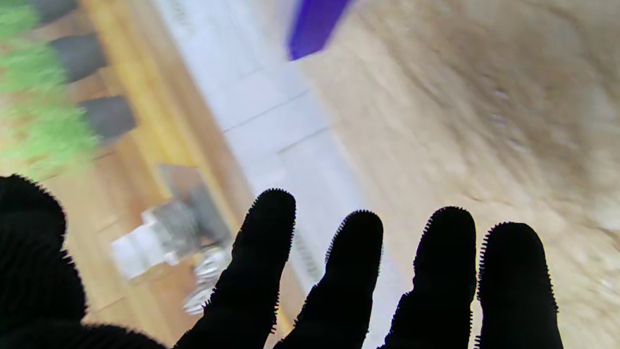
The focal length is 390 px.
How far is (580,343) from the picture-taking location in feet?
0.714

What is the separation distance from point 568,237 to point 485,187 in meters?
0.052

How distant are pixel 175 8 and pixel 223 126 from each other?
0.160 metres

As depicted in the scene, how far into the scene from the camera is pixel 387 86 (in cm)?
28.4

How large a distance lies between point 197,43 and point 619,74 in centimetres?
42.5

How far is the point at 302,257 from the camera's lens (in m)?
0.455

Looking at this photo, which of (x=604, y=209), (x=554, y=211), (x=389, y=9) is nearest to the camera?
(x=604, y=209)

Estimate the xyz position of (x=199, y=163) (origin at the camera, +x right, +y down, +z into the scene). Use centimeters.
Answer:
(-12.8, -1.2, 43.7)

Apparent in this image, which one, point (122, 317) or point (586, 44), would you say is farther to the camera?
point (122, 317)

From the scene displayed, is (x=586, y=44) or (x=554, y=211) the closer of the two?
(x=586, y=44)

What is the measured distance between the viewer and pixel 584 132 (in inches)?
6.14

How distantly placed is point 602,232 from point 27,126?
486 mm

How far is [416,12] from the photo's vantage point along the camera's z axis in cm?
21.5

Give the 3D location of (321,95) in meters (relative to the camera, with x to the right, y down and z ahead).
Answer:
(0.013, -0.089, 0.435)

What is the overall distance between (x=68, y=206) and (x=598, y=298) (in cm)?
43.6

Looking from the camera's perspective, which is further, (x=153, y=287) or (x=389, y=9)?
(x=153, y=287)

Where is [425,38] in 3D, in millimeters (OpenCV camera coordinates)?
(65, -76, 218)

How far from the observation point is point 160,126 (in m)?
0.434

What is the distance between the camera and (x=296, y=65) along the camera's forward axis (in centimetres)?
46.6

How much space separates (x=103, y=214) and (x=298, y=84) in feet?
0.866

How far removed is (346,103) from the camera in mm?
377

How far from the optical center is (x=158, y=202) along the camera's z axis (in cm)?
41.4

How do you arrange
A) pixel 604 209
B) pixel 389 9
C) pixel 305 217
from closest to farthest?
pixel 604 209, pixel 389 9, pixel 305 217
